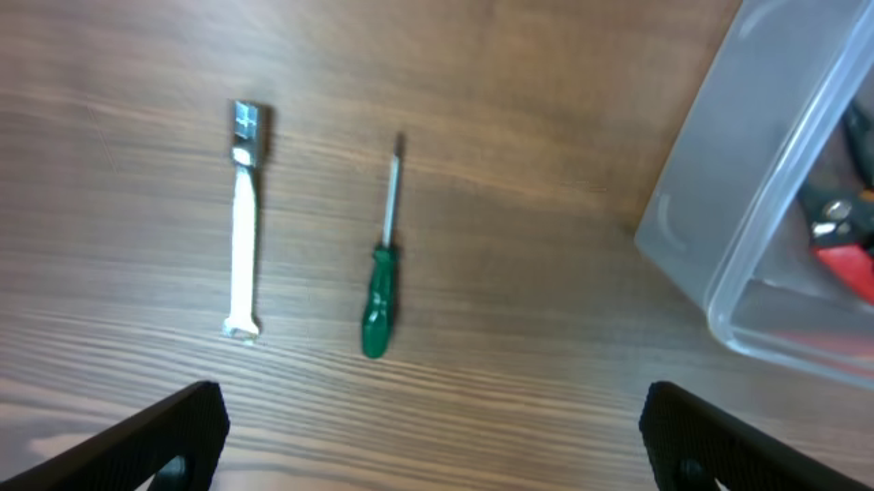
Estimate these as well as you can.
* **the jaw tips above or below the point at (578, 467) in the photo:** above
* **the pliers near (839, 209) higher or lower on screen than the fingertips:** higher
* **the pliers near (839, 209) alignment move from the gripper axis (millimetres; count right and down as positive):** 235, 21
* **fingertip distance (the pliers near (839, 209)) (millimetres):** 290
